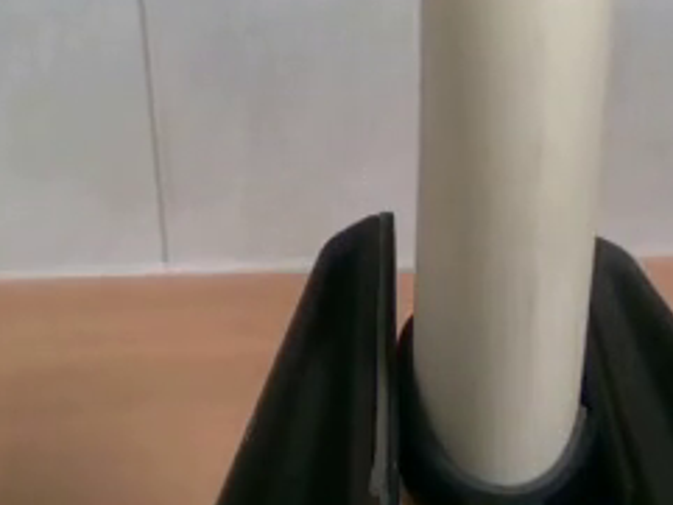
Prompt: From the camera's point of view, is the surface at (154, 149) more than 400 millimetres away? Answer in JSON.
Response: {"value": true}

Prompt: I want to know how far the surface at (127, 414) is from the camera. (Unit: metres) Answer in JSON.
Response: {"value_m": 0.590}

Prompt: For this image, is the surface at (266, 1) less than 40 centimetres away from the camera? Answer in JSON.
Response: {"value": false}

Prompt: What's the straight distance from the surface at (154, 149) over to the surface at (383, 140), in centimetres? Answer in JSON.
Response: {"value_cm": 17.1}

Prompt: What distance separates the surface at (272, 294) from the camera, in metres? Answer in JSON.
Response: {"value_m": 0.698}

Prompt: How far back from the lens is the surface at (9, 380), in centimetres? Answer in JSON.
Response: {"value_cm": 60.6}

